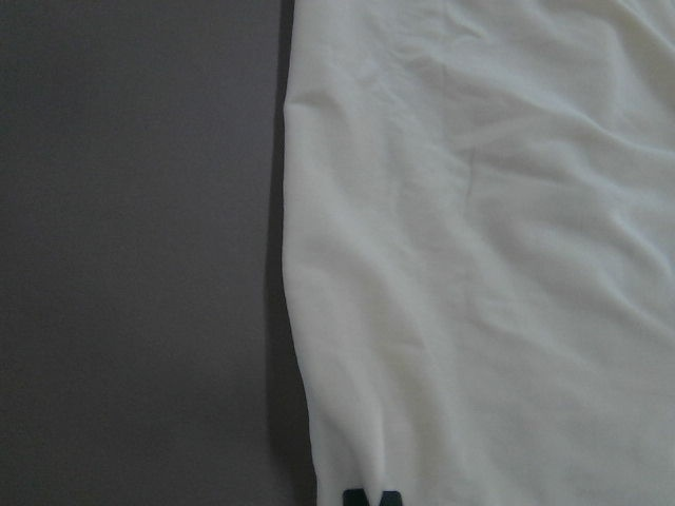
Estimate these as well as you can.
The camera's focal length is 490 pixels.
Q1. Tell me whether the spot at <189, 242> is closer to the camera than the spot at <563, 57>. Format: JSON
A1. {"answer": true}

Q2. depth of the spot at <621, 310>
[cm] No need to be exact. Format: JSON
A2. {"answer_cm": 21}

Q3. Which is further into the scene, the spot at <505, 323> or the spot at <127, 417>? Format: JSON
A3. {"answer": "spot at <505, 323>"}

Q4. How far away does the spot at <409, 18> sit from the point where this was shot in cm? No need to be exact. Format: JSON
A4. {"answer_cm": 21}

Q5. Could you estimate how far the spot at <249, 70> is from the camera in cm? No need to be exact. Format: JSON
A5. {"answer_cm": 19}

